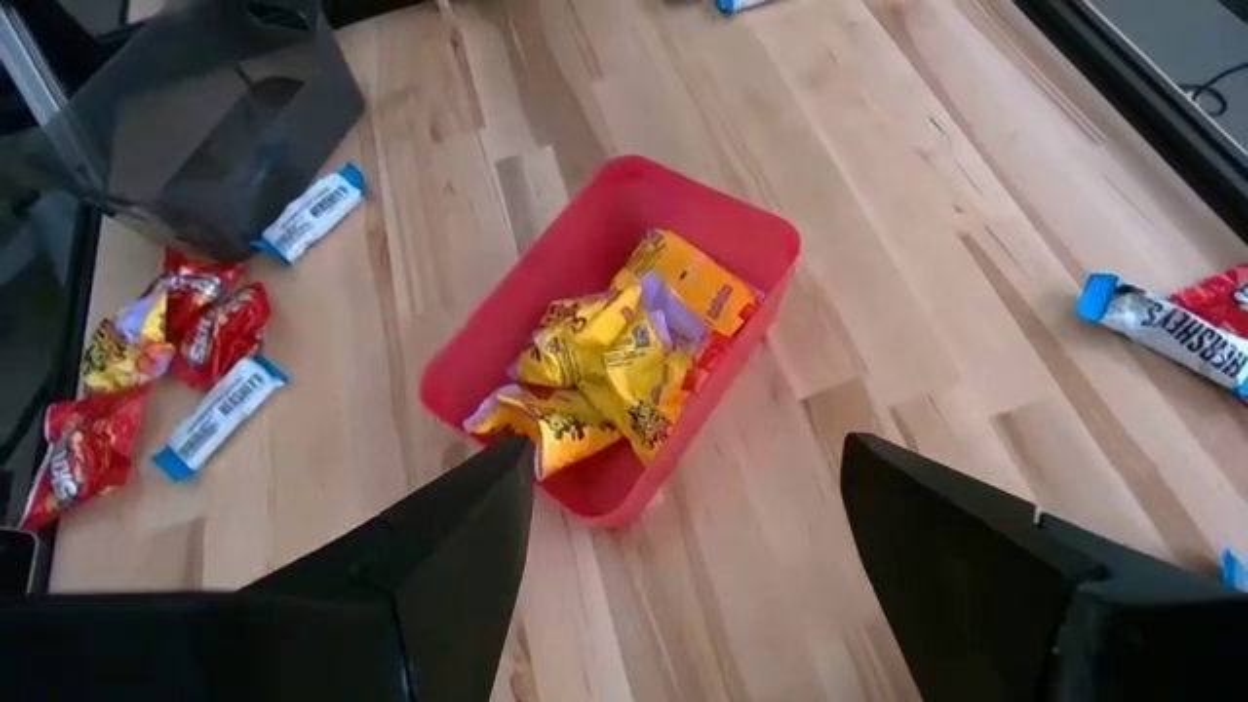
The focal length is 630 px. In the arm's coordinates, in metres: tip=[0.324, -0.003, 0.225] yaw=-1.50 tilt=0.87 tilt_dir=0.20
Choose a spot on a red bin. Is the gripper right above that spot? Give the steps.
Red bin: at (759, 246)
Going straight down, the gripper lands at: (731, 613)
Offset right in the picture ≈ 0.030 m
Offset up in the picture ≈ 0.185 m
Picture right, in the arm's axes = (cos(yaw), sin(yaw)) = (cos(-1.50), sin(-1.50)) = (0.071, -0.997)
Picture up, in the arm's axes = (-sin(yaw), cos(yaw)) = (0.997, 0.071)
Move = offset right * picture right + offset up * picture up = 0.030 * (0.071, -0.997) + 0.185 * (0.997, 0.071) = (0.187, -0.017) m
New position = tip + move = (0.324, -0.003) + (0.187, -0.017) = (0.511, -0.020) m
Distance to move = sqrt(0.187^2 + (-0.017)^2) = 0.188 m
Lined up (within 0.02 m)? 0.188 >= 0.02, so no
